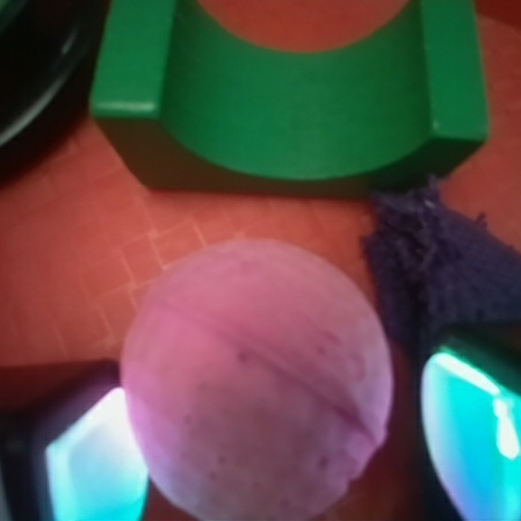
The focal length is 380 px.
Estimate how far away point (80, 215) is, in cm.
8.2
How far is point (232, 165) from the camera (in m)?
0.071
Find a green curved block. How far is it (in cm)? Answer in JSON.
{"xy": [294, 92], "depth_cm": 7.5}
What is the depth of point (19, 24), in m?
0.067
